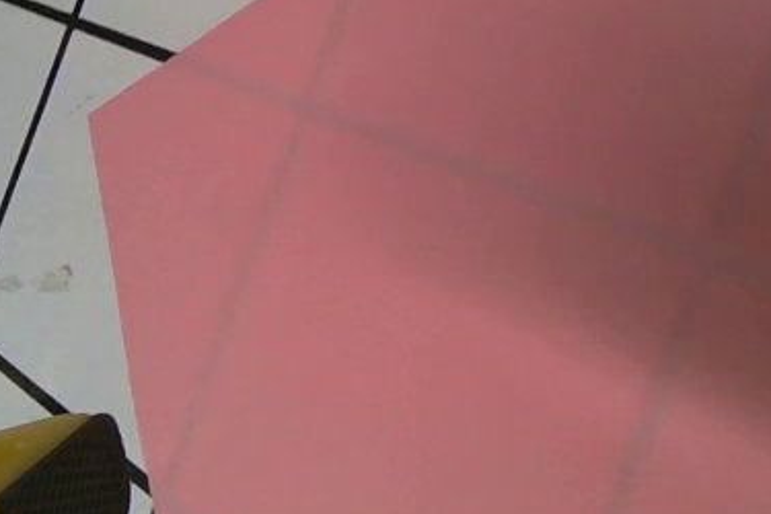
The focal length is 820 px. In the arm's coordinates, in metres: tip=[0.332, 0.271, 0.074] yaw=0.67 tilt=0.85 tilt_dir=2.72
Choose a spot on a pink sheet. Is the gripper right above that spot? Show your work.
Pink sheet: at (515, 231)
Where the gripper would land: (628, 421)
Offset right in the image ≈ -0.020 m
Offset up in the image ≈ 0.036 m
Image right, in the arm's axes = (cos(yaw), sin(yaw)) = (cos(0.67), sin(0.67)) = (0.784, 0.621)
Image up, in the arm's axes = (-sin(yaw), cos(yaw)) = (-0.621, 0.784)
Move = offset right × image right + offset up × image up = -0.020 × (0.784, 0.621) + 0.036 × (-0.621, 0.784) = (-0.038, 0.016) m
Target = tip + move = (0.332, 0.271) + (-0.038, 0.016) = (0.294, 0.287) m
Length of the move = √((-0.038)² + 0.016²) = 0.041 m
Lined up (within 0.02 m)? 0.041 ≥ 0.02, so no
